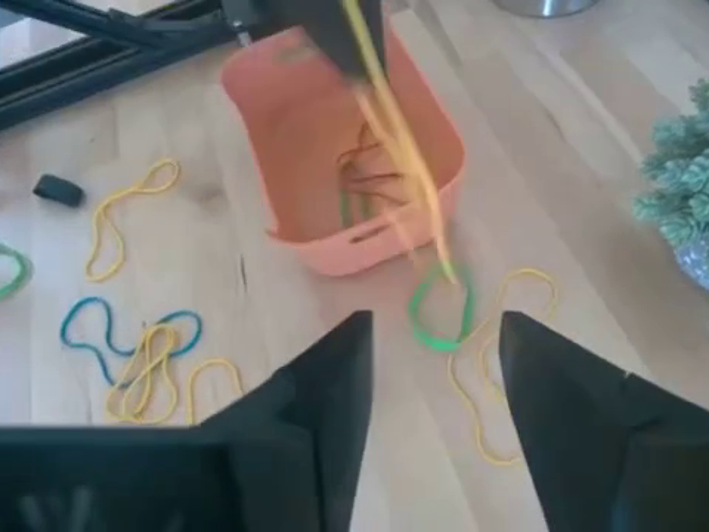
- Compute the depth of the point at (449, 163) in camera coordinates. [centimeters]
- 35.1 cm.
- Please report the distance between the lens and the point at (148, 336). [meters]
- 0.383 m.
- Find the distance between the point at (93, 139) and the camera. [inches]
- 19.8 in.
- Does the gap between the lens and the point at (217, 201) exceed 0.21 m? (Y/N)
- Y.
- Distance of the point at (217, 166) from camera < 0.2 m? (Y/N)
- N.
